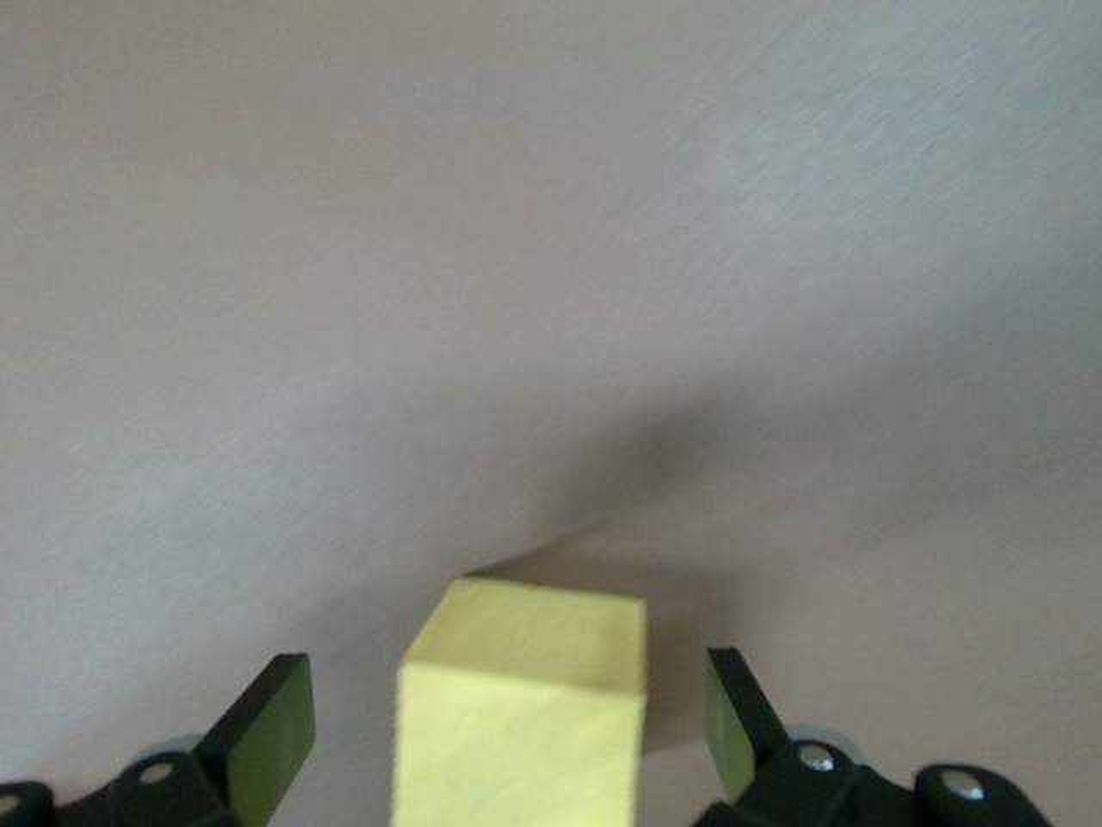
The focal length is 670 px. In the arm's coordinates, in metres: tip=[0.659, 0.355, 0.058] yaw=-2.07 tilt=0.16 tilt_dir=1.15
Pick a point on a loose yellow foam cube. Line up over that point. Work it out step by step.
Loose yellow foam cube: at (515, 715)
Spot straight below the gripper: (549, 571)
Error right in the image ≈ -0.001 m
Error up in the image ≈ -0.017 m
Image right, in the arm's axes = (cos(yaw), sin(yaw)) = (cos(-2.07), sin(-2.07)) = (-0.479, -0.878)
Image up, in the arm's axes = (-sin(yaw), cos(yaw)) = (0.878, -0.479)
Move = error right × image right + error up × image up = -0.001 × (-0.479, -0.878) + (-0.017) × (0.878, -0.479) = (-0.014, 0.009) m
Target = tip + move = (0.659, 0.355) + (-0.014, 0.009) = (0.645, 0.364) m
Distance to move = √((-0.014)² + 0.009²) = 0.017 m
Lined up before the move (within 0.02 m)? 0.017 < 0.02, so yes
